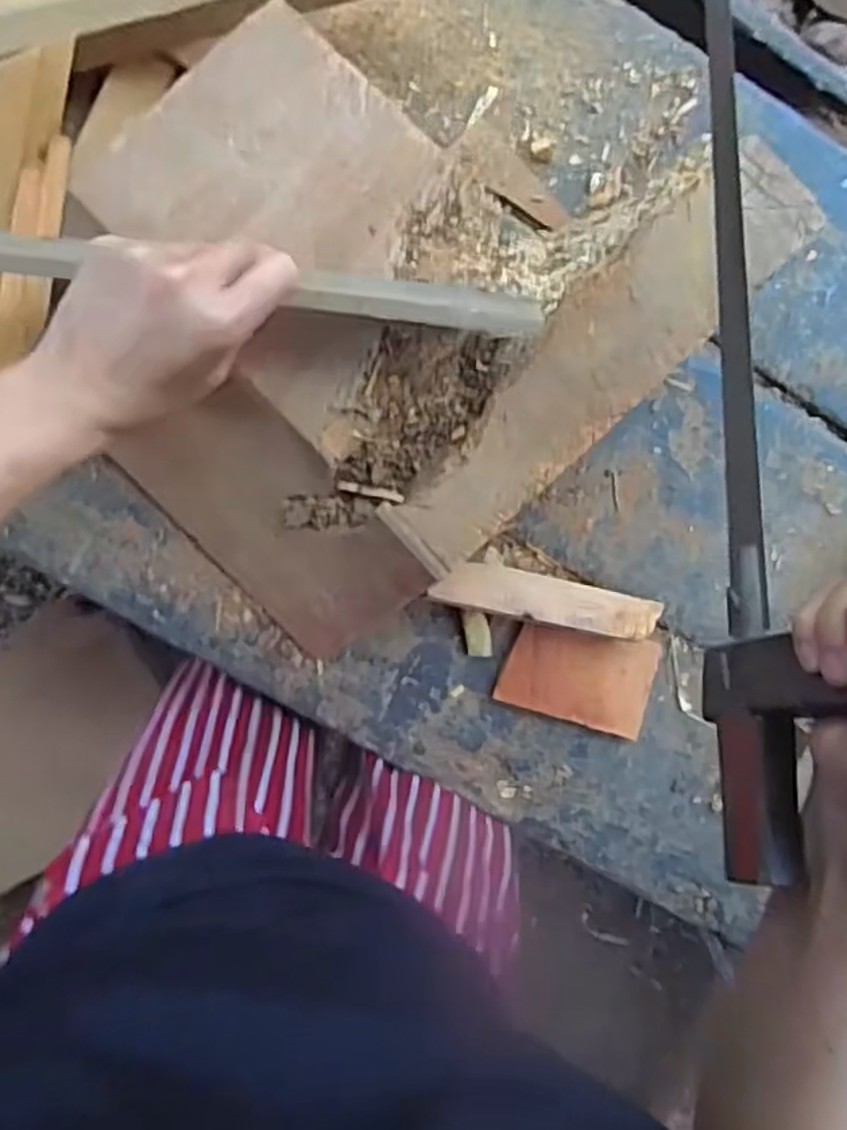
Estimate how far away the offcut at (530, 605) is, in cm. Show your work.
Edges: (441, 577), (657, 623)
True size ≈ 18.5 cm
Size in pixels = √((657 − 441)² + (623 − 577)²) = 221 px
Focal length ≈ 810 px
Distance = focal length × true size ÷ size in pixels = 810 × 18.5 ÷ 221 = 67.8 cm
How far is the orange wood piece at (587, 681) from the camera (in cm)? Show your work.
Edges: (510, 650), (651, 691)
True size ≈ 12.9 cm
Size in pixels = √((651 − 510)² + (691 − 650)²) = 147 px
Distance = focal length × true size ÷ size in pixels = 810 × 12.9 ÷ 147 = 71.1 cm
